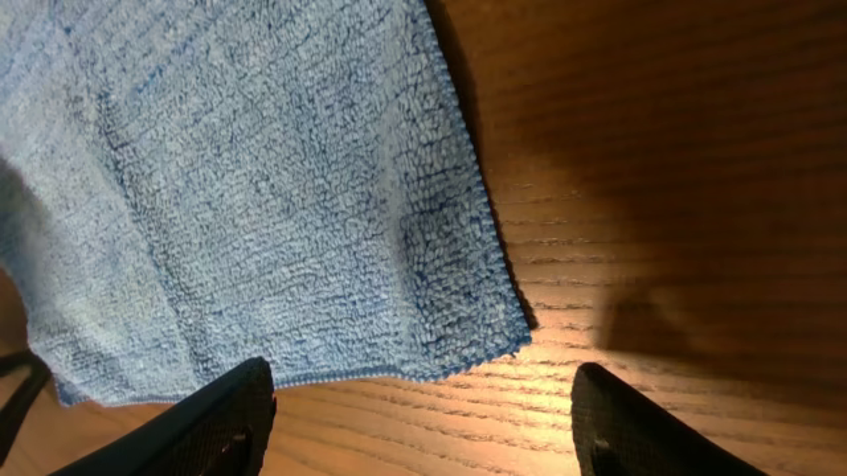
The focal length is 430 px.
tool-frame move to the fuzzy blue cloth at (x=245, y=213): Left 2.4 inches / up 0.6 inches / forward 2.6 inches.
